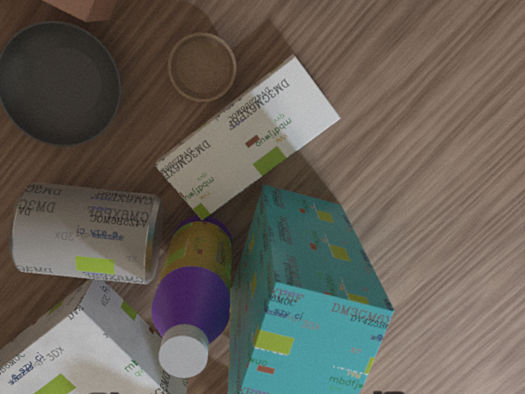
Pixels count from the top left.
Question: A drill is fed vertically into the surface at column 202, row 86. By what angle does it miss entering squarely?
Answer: 0 degrees

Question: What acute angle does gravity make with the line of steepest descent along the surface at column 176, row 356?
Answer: 90 degrees

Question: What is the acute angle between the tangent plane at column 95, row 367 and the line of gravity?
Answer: 90 degrees

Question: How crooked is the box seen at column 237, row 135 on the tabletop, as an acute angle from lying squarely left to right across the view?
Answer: 37 degrees

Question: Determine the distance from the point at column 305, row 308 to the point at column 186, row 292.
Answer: 90mm

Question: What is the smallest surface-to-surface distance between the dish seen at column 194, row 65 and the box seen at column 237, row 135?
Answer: 10mm

